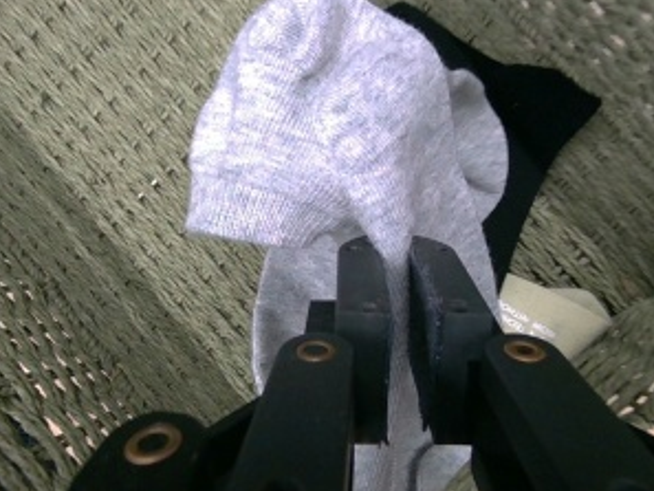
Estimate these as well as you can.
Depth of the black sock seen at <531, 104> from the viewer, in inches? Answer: 7.6 inches
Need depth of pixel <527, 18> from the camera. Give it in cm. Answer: 20.2 centimetres
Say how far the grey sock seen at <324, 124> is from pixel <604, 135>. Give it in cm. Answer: 16.1 centimetres
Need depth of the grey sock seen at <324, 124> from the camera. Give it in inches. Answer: 4.0 inches
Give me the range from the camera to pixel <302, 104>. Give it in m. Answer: 0.102 metres
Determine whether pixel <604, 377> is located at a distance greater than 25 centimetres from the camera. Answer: no
